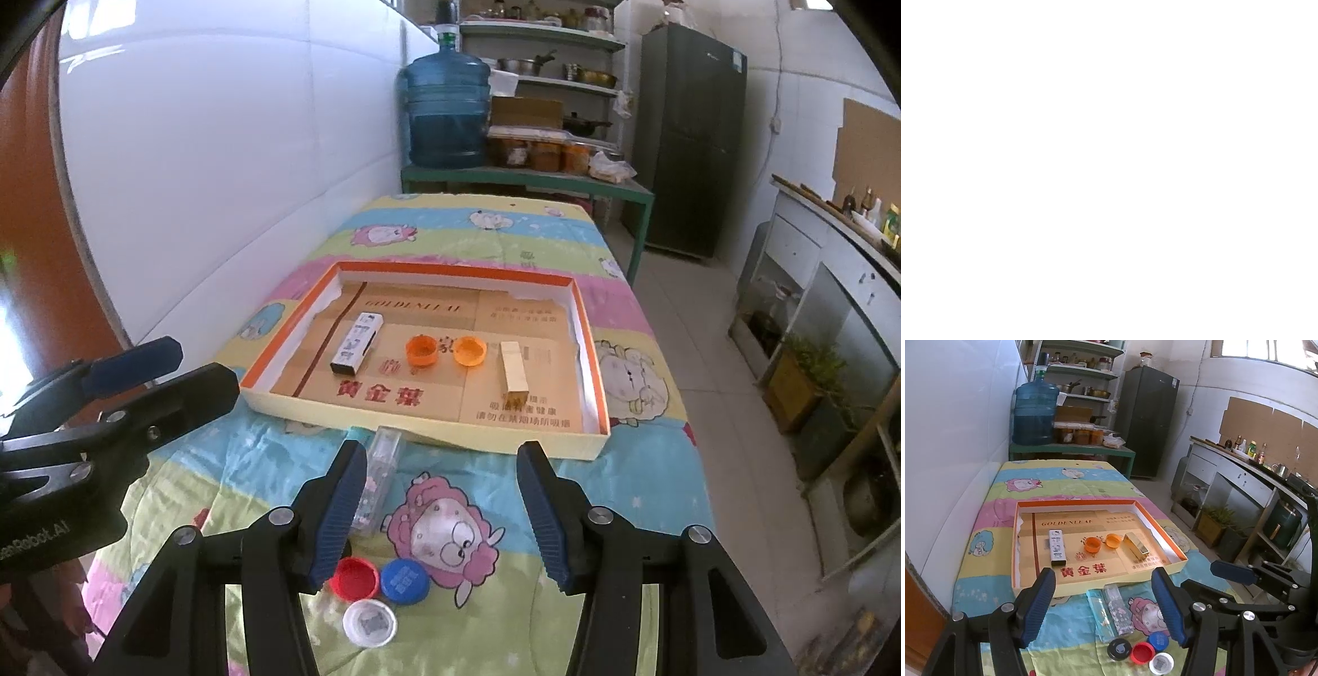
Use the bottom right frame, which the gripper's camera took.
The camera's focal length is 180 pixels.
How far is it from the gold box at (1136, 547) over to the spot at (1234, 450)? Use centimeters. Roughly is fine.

Just about 120 cm.

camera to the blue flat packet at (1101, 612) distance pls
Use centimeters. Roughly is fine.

Close to 22 cm.

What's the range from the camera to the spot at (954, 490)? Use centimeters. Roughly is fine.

I'd say 23 cm.

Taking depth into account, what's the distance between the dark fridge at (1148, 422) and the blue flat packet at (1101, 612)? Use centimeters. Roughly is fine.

approx 223 cm

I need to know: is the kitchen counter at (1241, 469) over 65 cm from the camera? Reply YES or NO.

YES

